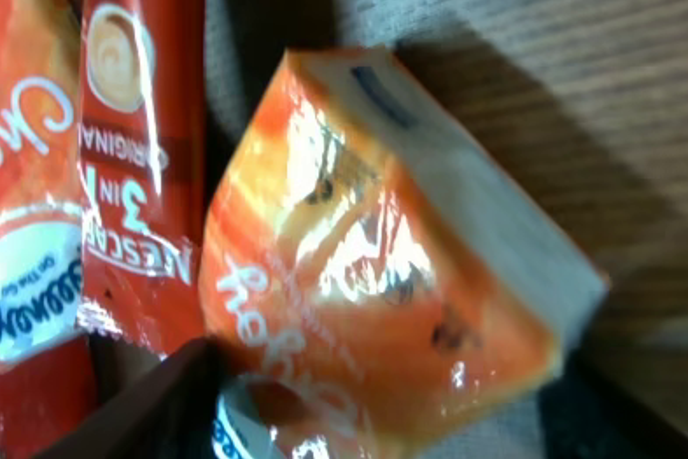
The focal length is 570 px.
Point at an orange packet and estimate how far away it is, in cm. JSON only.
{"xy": [370, 282], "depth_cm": 7.3}
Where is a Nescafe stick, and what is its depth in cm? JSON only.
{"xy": [140, 105], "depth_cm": 9.1}
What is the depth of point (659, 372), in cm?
8.7
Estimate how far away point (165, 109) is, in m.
0.090
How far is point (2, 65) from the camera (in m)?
0.106
